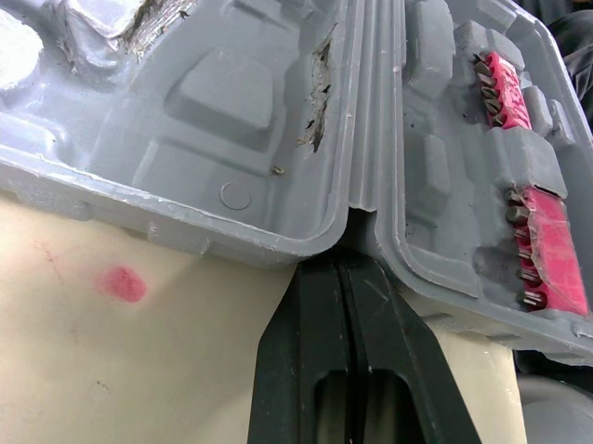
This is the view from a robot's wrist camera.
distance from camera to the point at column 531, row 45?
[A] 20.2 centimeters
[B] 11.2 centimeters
[A] 20.2 centimeters

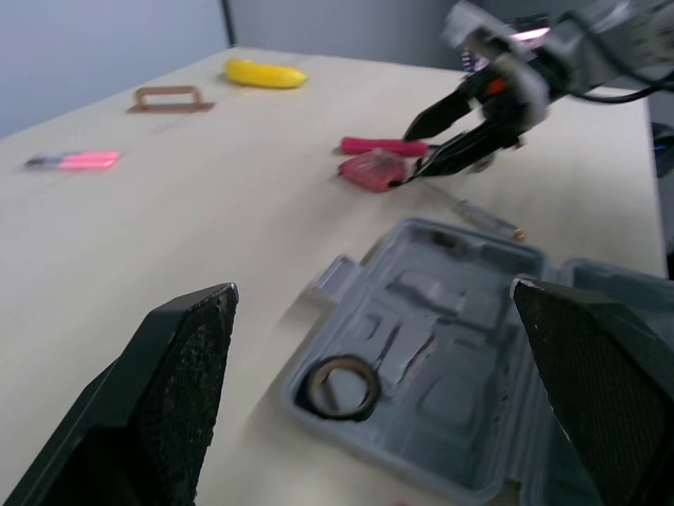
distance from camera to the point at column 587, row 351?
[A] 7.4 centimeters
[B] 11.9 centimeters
[A] 7.4 centimeters

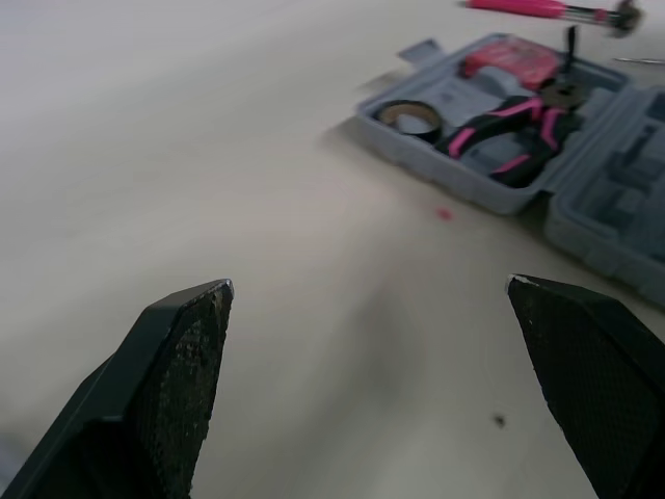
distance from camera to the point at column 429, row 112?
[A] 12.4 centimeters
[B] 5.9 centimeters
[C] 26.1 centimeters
[C] 26.1 centimeters

